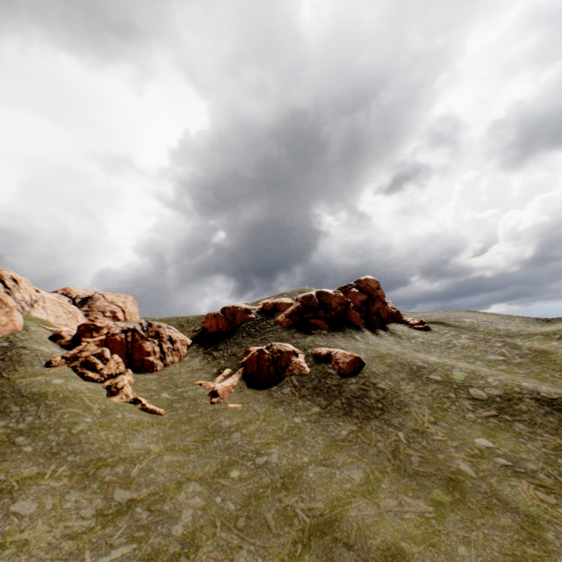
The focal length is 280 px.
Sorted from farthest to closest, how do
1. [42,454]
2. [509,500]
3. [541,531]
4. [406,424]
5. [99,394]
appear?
[99,394]
[406,424]
[42,454]
[509,500]
[541,531]

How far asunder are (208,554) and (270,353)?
58.0ft

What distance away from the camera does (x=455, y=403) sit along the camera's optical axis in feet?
74.0

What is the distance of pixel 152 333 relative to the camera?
113ft

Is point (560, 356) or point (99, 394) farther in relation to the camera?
point (560, 356)

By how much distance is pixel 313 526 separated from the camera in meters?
13.1

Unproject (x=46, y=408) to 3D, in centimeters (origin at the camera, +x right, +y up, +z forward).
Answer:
(-1554, -848, 1866)

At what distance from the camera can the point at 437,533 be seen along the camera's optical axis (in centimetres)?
1270

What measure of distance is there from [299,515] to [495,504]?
394 inches

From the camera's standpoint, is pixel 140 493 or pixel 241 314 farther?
pixel 241 314

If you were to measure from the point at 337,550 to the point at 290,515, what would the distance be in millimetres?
2640

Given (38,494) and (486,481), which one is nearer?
(38,494)

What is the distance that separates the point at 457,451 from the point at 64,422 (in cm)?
2509

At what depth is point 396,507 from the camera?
14.1 metres

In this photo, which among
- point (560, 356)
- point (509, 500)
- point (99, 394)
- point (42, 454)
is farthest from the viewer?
point (560, 356)

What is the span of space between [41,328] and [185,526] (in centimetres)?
3417

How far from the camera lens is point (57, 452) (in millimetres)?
15938

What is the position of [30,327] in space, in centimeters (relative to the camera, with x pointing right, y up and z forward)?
(-3006, -553, 3369)

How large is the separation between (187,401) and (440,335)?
34.8 metres

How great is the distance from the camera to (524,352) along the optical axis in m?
34.0

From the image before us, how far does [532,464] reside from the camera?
55.7 ft

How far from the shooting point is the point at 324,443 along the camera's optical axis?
19.0 m

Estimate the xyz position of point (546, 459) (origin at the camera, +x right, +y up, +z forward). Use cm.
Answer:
(1640, -1103, 1734)
